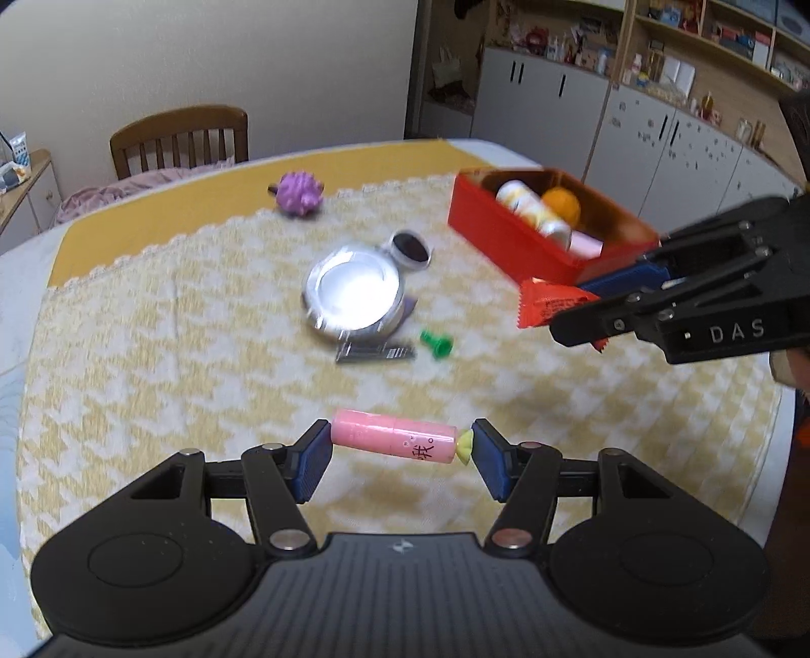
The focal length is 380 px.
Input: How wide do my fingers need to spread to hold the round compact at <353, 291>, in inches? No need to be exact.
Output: ~3 inches
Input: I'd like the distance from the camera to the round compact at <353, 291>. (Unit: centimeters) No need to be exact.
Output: ~27 centimeters
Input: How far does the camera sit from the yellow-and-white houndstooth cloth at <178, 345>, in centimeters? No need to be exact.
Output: ~26 centimeters
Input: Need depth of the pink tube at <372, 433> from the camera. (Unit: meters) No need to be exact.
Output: ~0.15 meters
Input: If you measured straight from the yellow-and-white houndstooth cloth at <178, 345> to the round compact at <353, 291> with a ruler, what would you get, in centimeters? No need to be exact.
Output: ~14 centimeters
